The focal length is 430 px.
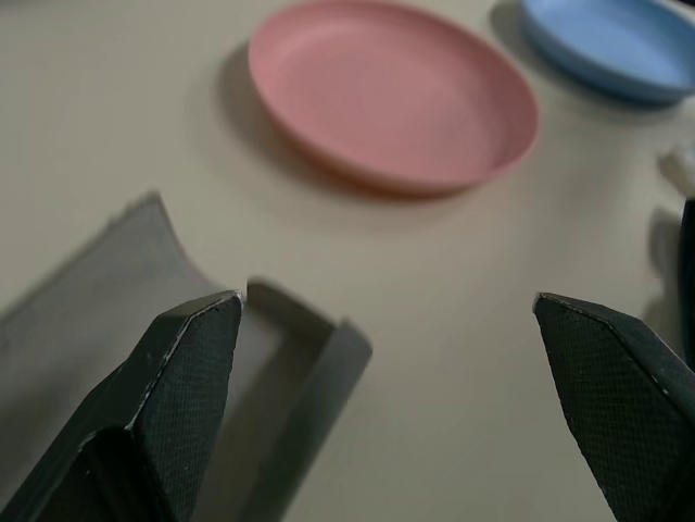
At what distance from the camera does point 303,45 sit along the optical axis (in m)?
0.29

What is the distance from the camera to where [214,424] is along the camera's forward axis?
8.4 centimetres

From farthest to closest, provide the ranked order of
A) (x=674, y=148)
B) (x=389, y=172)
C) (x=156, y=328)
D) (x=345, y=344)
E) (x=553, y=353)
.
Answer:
(x=674, y=148)
(x=389, y=172)
(x=345, y=344)
(x=553, y=353)
(x=156, y=328)

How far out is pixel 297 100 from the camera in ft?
0.85

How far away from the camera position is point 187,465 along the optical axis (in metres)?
0.07

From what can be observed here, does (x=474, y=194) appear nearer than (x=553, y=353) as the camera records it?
No

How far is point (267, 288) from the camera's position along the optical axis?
0.17 meters

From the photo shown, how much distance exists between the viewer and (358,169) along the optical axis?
22.5 cm

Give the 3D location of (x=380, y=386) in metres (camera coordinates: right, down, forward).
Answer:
(0.013, 0.047, 0.168)

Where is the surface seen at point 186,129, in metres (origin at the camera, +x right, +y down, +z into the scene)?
(-0.089, -0.076, 0.234)

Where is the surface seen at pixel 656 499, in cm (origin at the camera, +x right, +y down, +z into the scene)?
(4.6, 3.4, 6.2)

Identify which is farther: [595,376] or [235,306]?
[235,306]

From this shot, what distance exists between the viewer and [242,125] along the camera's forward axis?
243 mm

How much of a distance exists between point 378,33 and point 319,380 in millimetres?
276

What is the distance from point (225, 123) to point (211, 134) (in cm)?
1.2

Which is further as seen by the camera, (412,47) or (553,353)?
(412,47)

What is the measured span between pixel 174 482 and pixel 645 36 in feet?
1.71

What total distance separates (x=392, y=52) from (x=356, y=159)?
0.437 feet

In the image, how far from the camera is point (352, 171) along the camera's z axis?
0.23 meters

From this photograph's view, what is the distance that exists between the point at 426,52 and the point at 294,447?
0.29m

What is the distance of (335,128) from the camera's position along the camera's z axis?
0.818 ft

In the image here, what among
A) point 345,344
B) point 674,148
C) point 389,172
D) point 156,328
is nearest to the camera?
point 156,328

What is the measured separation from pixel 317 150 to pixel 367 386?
0.12 metres
